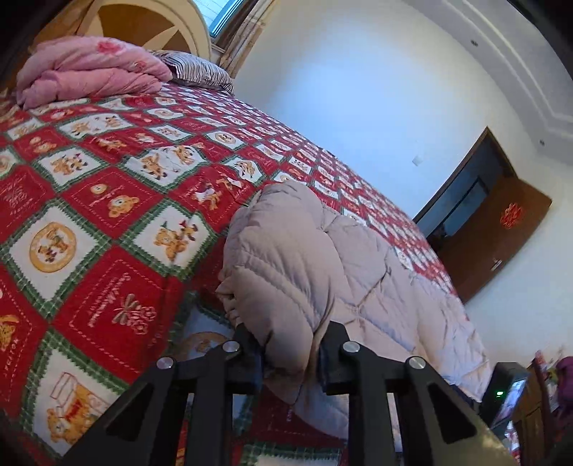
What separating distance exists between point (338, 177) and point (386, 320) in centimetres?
73.9

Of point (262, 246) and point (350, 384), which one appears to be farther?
point (262, 246)

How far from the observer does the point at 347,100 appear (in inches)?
68.26

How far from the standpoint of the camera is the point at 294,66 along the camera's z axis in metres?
1.596

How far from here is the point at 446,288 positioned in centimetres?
67.0

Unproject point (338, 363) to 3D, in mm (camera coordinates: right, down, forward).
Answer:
(19, 44, 74)

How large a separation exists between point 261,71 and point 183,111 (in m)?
1.765

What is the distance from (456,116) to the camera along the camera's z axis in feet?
4.973

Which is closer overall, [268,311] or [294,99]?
[268,311]

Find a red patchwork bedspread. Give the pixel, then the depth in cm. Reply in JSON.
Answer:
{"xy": [106, 187], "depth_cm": 17.7}

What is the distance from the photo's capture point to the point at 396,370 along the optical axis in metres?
0.065

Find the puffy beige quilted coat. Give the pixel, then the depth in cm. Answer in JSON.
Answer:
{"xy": [307, 272], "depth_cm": 10.9}

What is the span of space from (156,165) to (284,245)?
25.7 centimetres

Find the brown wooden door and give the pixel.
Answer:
(501, 229)

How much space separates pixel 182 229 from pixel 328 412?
0.203 meters

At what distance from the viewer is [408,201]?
7.119ft

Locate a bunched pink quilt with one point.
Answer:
(88,71)

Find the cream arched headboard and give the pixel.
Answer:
(157, 22)

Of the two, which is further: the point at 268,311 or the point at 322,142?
the point at 322,142

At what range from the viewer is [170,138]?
1.091 ft

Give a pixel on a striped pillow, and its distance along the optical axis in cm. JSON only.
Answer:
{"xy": [200, 69], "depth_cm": 80.5}

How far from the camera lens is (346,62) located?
150.7cm

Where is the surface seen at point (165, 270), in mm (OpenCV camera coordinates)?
(-103, 20, 166)
